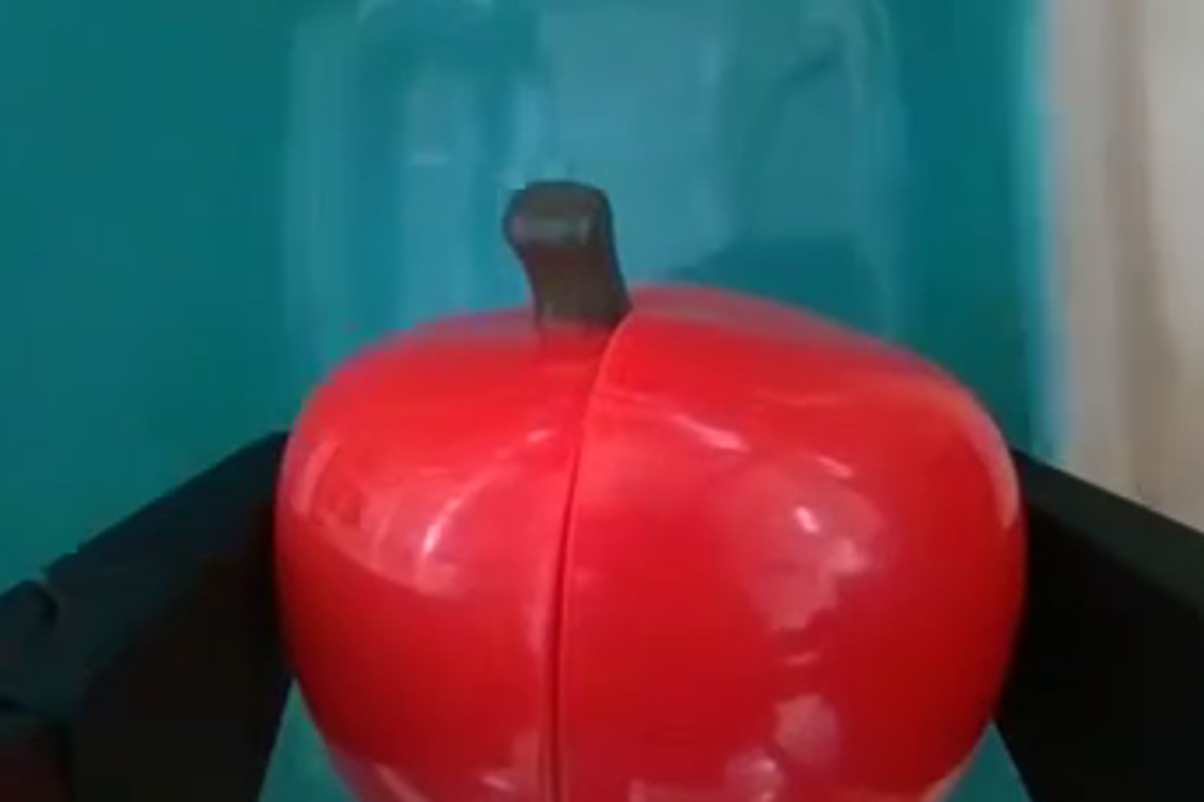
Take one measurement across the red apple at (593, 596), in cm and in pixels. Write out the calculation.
Physical size ~ 5.0 cm
Endpoints: (284, 461), (967, 760)
Apparent size = sqrt((967 - 284)**2 + (760 - 461)**2) = 746 px
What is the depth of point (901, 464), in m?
0.073
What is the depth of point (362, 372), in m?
0.083
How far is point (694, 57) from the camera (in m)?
0.146
